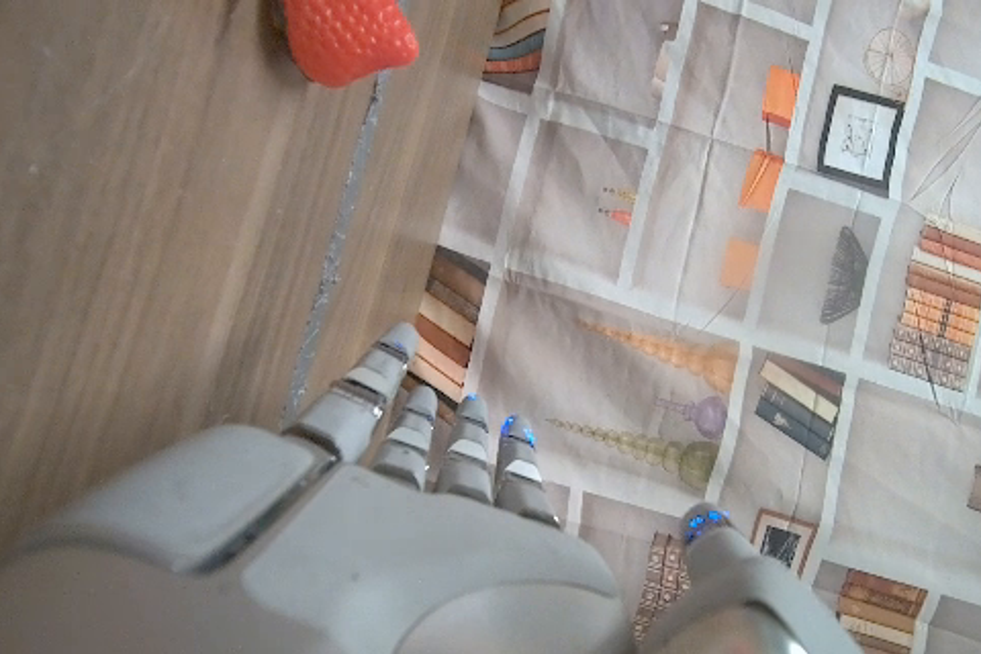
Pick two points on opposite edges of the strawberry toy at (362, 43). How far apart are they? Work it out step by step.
Real span ≈ 4.4 cm
Opposite edges: (289, 43), (417, 43)
Span in the image = 417 − 289 = 128 px
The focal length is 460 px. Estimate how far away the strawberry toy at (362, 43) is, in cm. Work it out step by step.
Depth = focal length × real span ÷ span in the image = 460 × 4.4 ÷ 128 = 15.8 cm
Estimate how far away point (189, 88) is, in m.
0.135
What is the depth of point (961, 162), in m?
0.562
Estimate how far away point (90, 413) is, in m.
0.130
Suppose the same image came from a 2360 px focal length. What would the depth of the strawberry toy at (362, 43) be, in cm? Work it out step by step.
Depth = focal length × real span ÷ span in the image = 2360 × 4.4 ÷ 128 = 81.1 cm
